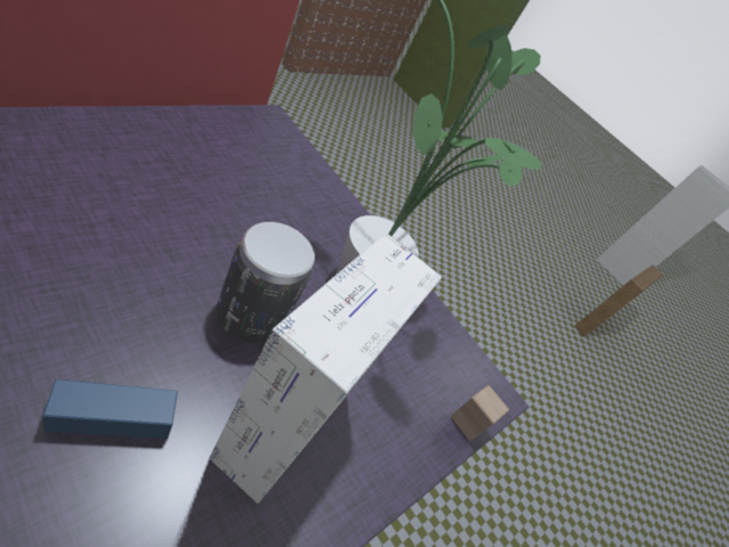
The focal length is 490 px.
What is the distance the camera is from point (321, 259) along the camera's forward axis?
674mm

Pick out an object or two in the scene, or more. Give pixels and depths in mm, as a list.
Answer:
- jar (264, 280): 469 mm
- block (109, 409): 407 mm
- box (318, 361): 302 mm

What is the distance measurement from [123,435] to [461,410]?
357mm

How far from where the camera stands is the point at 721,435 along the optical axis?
2085mm

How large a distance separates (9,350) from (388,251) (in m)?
0.349

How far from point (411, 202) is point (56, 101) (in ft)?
1.768

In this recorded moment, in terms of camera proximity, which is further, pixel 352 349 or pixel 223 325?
pixel 223 325

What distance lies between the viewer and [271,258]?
0.471m

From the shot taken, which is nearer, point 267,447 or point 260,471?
point 267,447

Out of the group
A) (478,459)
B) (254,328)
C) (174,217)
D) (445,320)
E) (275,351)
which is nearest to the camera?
(275,351)

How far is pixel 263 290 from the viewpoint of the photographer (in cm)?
47.1

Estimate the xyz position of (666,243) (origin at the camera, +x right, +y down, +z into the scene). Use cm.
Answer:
(148.4, -14.8, 239.1)

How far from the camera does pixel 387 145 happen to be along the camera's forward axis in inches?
99.73

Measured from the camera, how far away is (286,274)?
465 millimetres

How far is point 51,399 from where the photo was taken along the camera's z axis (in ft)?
1.293

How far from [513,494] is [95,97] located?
1453mm

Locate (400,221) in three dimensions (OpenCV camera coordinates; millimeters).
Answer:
(43, -62, 582)

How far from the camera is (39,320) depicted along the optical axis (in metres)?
0.462
